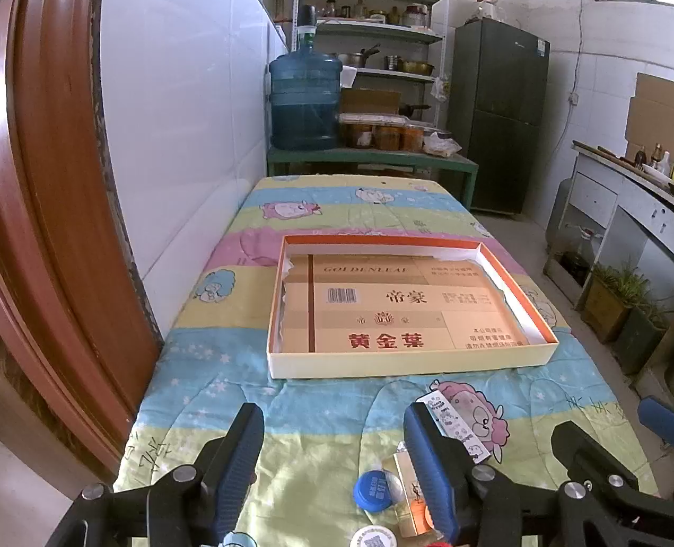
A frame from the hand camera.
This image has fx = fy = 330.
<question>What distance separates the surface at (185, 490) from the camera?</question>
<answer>Roughly 60 mm.</answer>
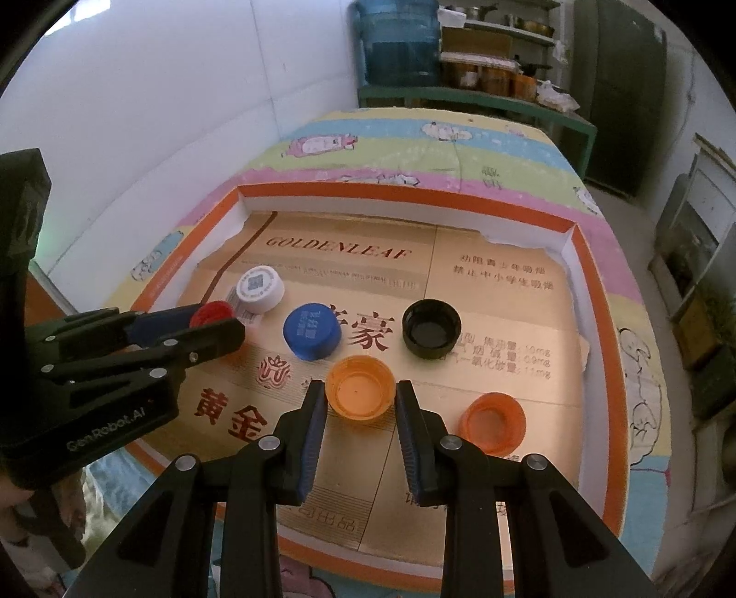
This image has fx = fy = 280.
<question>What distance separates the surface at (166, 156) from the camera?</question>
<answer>Roughly 239 mm.</answer>
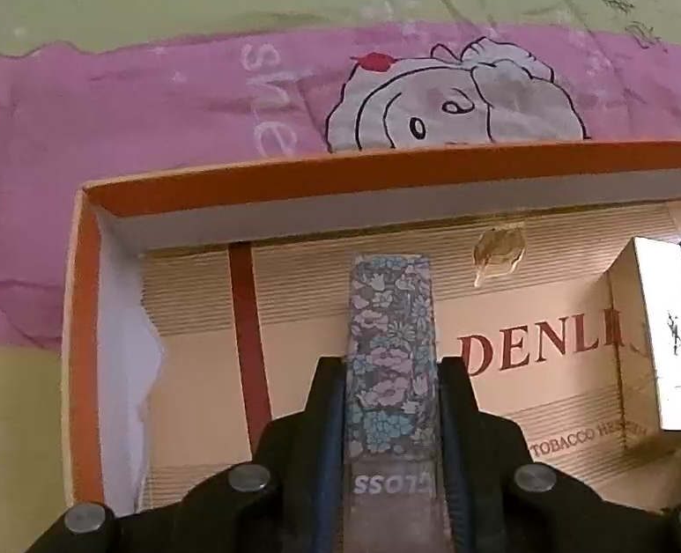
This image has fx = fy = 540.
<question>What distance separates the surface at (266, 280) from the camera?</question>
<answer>Roughly 145 mm.</answer>
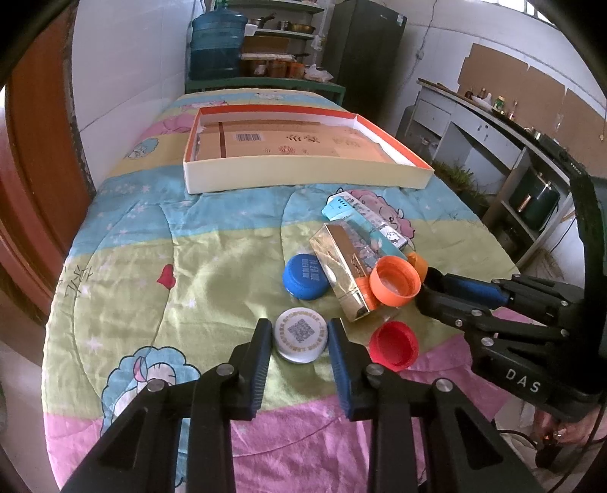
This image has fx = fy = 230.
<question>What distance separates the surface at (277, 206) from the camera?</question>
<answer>Roughly 197 mm.</answer>
